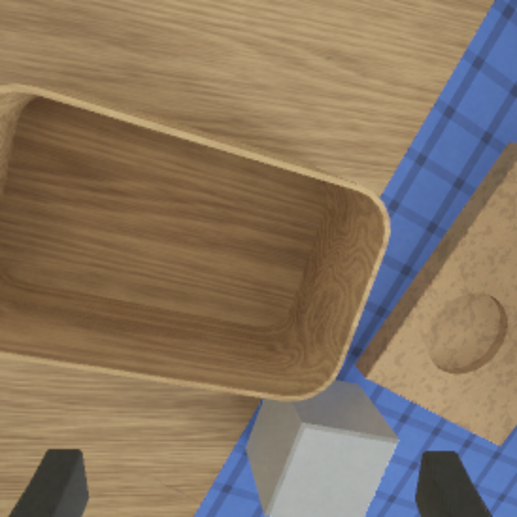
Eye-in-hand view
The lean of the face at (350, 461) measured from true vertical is 90 deg.
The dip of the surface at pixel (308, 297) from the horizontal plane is 90 deg.
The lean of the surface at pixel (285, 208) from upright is 90 deg.
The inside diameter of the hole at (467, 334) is 0.04 metres.
